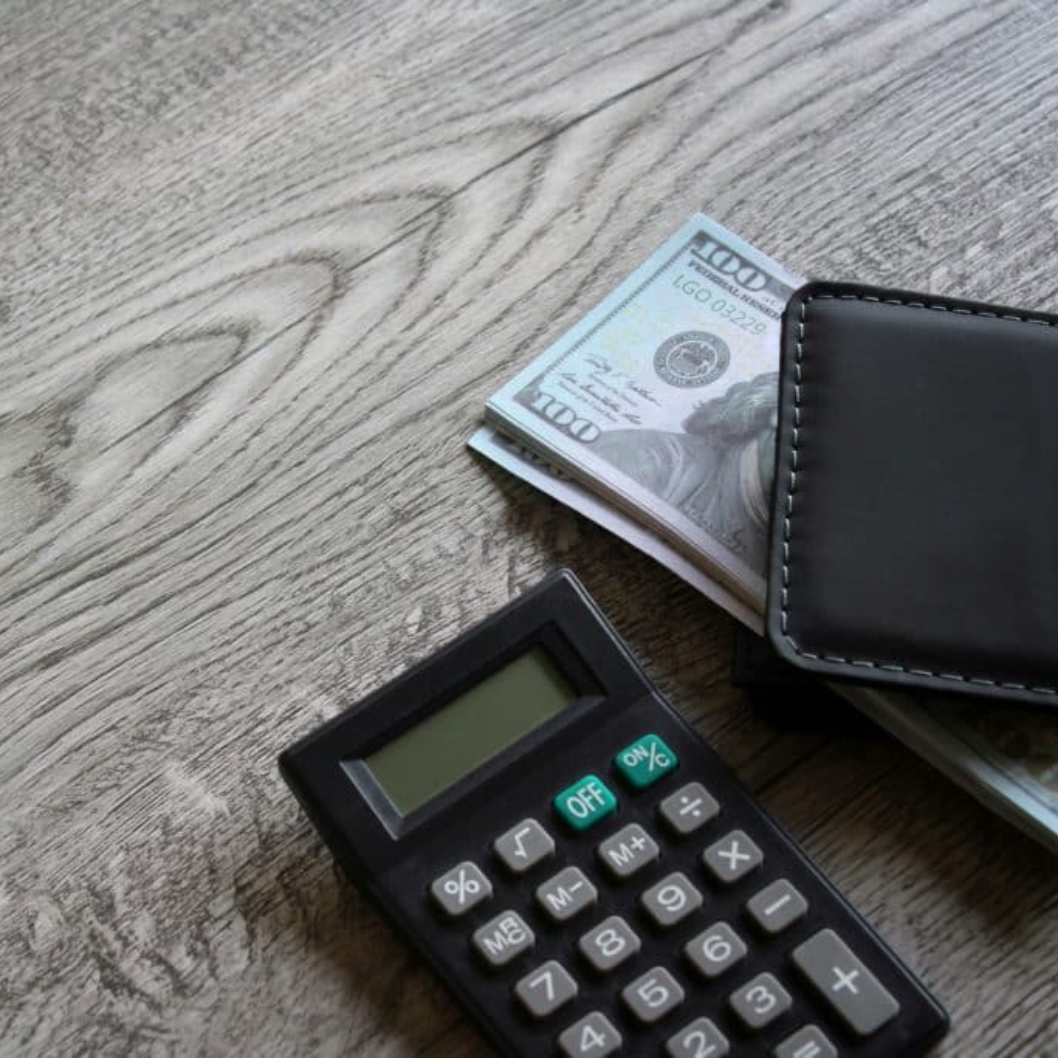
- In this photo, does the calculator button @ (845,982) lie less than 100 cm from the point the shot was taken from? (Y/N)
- Y
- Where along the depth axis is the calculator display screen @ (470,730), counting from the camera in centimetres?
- 48.1 cm
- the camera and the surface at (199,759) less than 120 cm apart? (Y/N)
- Y
